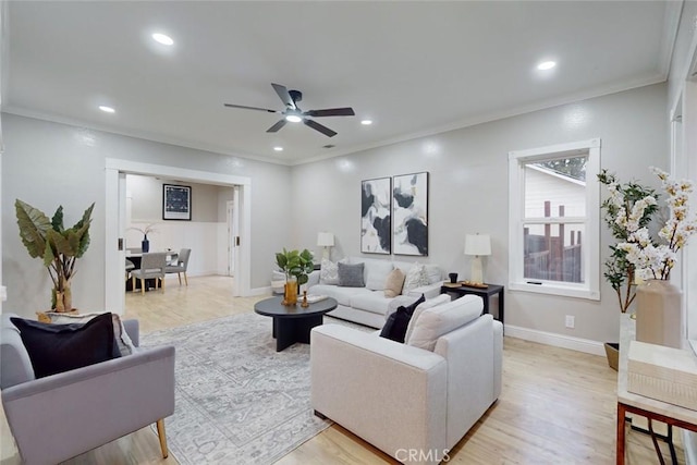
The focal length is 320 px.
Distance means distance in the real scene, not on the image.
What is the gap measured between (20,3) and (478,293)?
178 inches

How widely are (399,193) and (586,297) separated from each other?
2.71 meters

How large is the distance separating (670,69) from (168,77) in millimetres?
4569

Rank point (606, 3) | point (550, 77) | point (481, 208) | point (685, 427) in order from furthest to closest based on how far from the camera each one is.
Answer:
1. point (481, 208)
2. point (550, 77)
3. point (606, 3)
4. point (685, 427)

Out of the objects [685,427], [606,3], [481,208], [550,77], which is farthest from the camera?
[481,208]

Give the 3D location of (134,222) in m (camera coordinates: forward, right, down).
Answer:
(7.82, -5.31, -0.24)

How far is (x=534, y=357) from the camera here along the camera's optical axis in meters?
3.26

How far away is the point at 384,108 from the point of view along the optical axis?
3.83m

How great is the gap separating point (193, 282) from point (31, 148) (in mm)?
4442

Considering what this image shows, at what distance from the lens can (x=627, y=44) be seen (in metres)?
2.50

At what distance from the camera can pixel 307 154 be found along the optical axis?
6.11m

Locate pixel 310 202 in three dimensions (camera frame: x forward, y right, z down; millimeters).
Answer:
(6445, -768, -623)

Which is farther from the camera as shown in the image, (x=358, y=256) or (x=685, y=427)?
(x=358, y=256)

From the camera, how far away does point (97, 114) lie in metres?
4.09

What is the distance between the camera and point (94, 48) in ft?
8.49

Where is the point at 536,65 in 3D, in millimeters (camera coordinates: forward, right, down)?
(2828, 1685, -1495)

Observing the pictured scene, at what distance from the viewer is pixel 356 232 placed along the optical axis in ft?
18.5

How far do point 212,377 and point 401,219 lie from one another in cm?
331

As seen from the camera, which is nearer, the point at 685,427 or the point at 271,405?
the point at 685,427

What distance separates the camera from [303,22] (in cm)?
226

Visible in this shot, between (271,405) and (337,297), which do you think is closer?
(271,405)

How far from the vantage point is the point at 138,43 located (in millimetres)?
2516

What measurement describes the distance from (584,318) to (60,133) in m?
6.80
